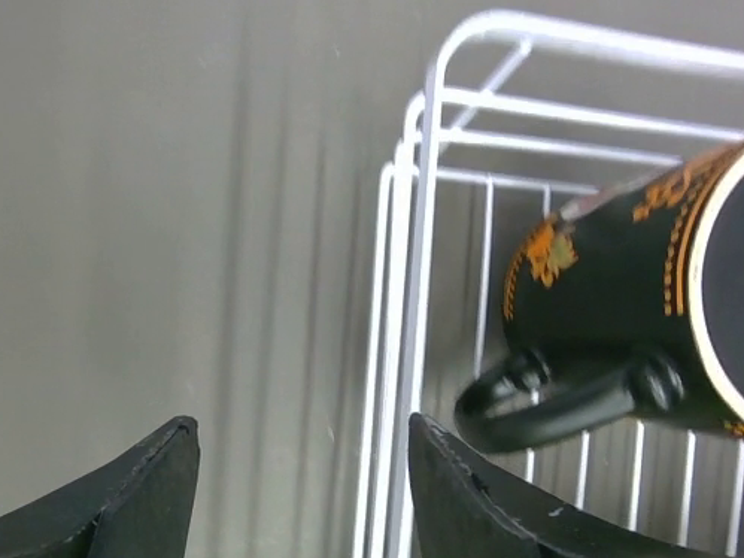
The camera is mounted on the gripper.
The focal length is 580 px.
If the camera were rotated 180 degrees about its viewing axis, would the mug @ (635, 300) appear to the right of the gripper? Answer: no
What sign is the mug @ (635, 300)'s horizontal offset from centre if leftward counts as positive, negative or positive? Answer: negative
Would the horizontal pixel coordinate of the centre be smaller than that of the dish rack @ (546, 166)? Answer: yes
